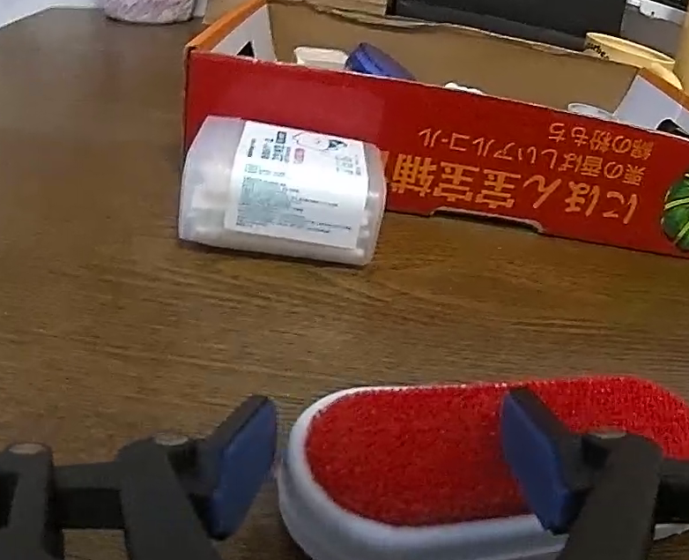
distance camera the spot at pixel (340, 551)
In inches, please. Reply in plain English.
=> The spot at pixel (340, 551) appears at a camera distance of 5.4 in.
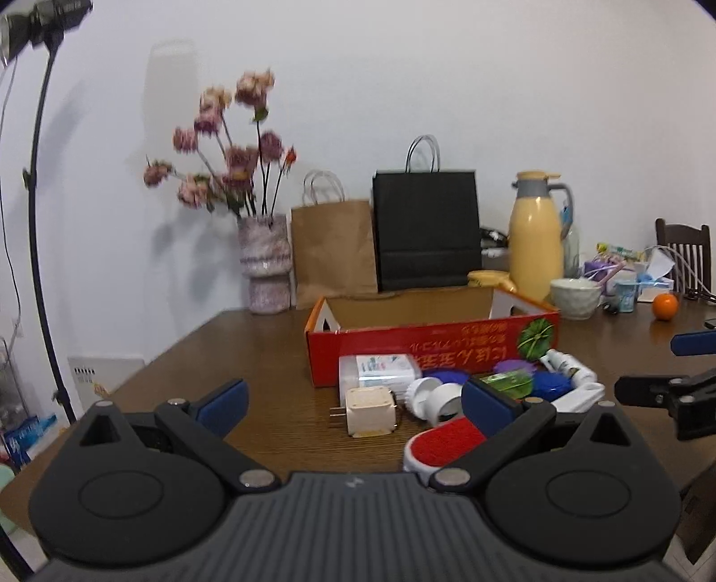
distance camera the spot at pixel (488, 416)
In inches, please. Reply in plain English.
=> The spot at pixel (488, 416) appears at a camera distance of 4.5 in.
